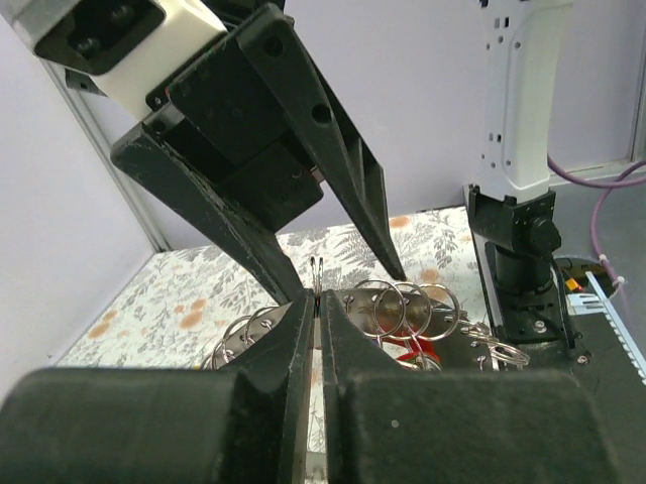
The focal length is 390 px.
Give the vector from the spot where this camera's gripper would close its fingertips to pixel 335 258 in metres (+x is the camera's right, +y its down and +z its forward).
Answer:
(0.022, 0.002, 0.554)

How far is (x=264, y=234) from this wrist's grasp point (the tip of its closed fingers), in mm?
72

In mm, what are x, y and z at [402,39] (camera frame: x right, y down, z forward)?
(131, -353, 663)

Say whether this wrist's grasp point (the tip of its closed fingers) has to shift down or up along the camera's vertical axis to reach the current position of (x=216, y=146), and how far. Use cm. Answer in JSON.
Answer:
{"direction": "up", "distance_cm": 6.6}

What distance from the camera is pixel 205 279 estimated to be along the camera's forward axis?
77.1cm

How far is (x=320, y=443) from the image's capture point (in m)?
0.413

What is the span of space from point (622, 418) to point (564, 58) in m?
0.545

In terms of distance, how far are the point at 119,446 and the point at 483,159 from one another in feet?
1.485

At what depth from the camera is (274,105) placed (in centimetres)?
18.1

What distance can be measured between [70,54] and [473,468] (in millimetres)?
181

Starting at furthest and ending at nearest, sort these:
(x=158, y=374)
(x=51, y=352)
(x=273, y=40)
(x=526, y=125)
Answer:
(x=51, y=352) → (x=526, y=125) → (x=273, y=40) → (x=158, y=374)

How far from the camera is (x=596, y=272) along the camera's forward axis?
1.644 ft

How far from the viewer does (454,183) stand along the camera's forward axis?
789 millimetres

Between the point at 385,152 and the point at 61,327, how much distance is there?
2.296ft

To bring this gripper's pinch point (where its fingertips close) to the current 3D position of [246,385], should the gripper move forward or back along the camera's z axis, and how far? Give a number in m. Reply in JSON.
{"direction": "back", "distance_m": 0.110}

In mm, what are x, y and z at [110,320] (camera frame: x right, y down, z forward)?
(-411, 140, 746)

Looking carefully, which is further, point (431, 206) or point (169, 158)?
point (431, 206)

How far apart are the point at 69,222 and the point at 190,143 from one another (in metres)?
0.737

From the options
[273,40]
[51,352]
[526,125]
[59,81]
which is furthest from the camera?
[59,81]

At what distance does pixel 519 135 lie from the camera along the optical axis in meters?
0.377

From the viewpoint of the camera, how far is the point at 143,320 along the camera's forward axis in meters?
0.712

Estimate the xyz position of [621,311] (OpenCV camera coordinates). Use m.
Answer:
(0.337, 0.073, 0.442)

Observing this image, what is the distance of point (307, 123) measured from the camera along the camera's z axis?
6.51 inches

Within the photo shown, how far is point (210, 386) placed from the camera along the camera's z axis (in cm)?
3.4

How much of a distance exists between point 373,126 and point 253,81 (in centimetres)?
61.3

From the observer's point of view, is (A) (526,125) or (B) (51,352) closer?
(A) (526,125)

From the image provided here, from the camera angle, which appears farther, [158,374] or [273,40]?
[273,40]
